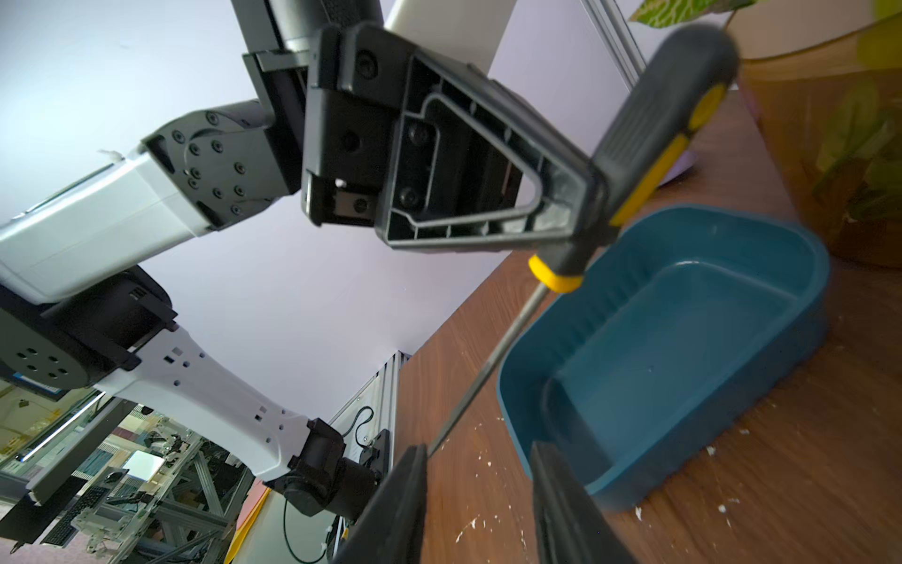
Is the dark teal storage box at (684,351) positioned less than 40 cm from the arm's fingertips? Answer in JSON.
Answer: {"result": true}
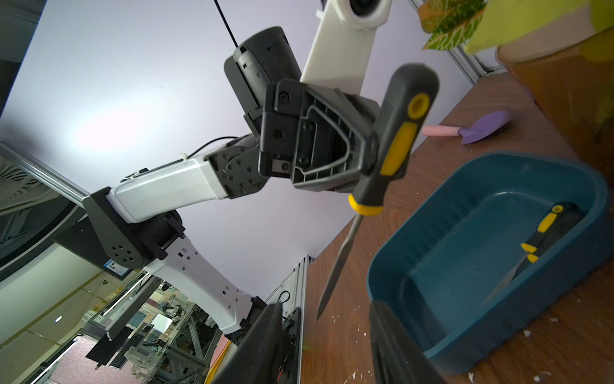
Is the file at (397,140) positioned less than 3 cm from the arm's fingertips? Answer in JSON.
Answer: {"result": false}
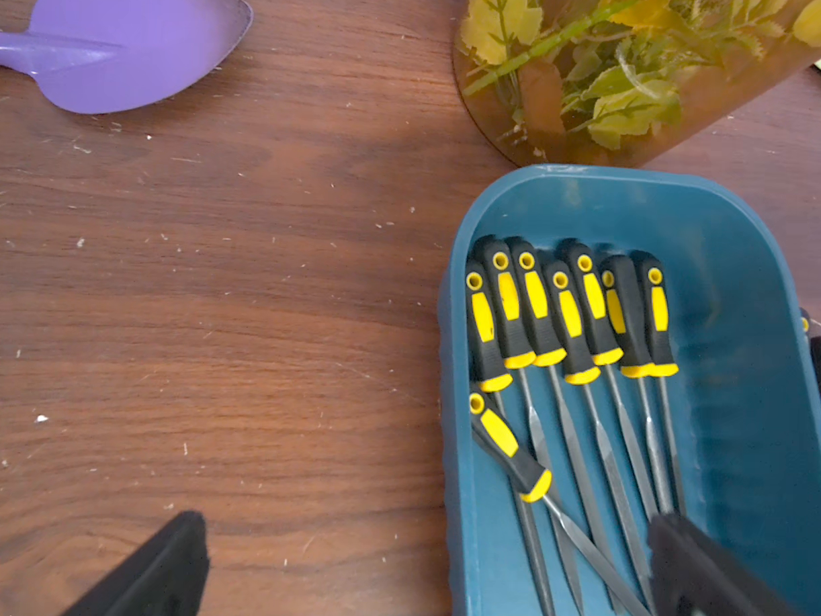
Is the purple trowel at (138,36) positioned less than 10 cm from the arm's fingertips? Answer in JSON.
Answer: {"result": false}
